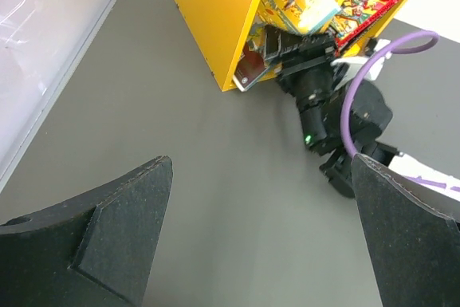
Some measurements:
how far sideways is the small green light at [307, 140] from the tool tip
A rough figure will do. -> Right by 0.06m.
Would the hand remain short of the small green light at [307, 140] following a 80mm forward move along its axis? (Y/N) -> Y.
